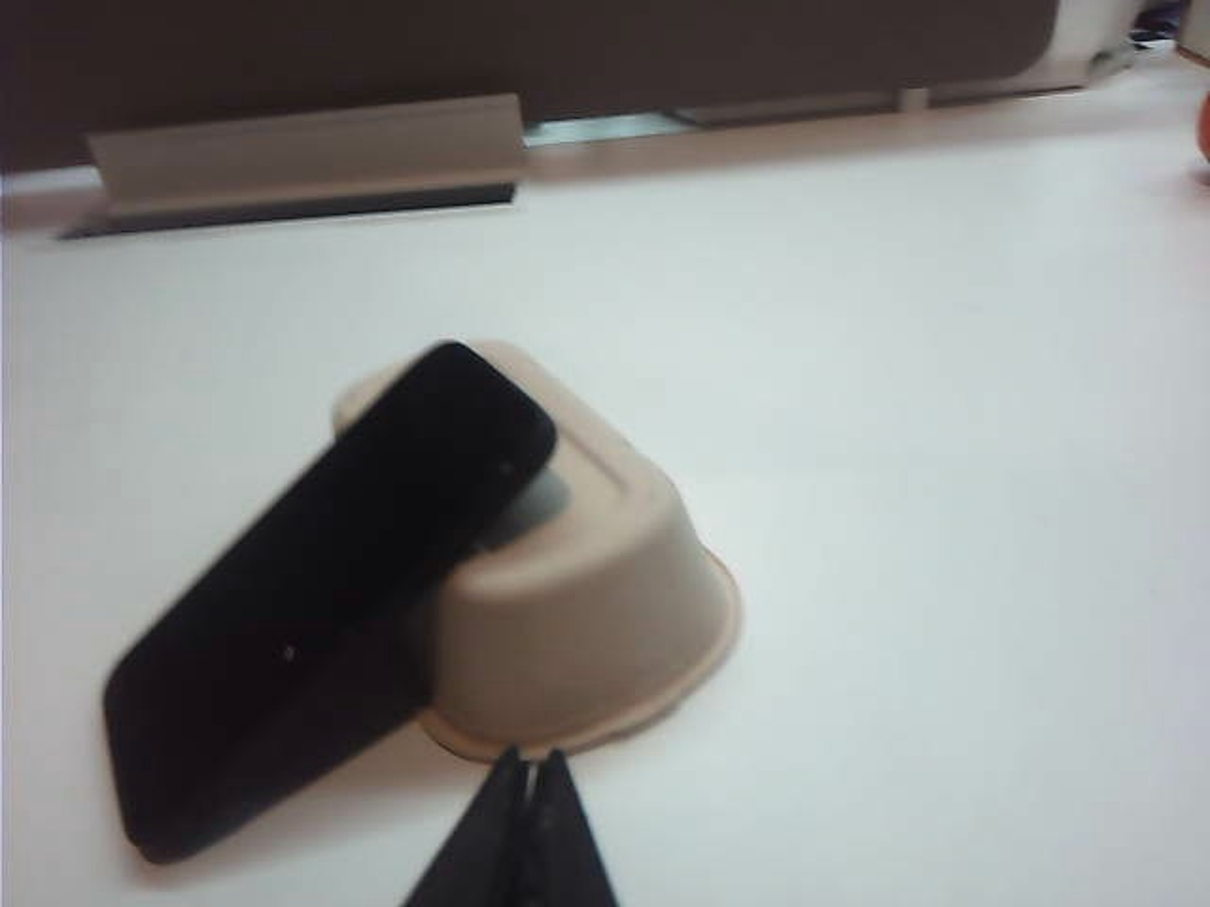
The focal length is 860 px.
Prompt: Sanity check: how long is the phone really in cm? Reply in plain English.
Response: 16.2cm.

Prompt: For a 10cm opening, is the phone narrow enough? (Y/N)
Response: Y

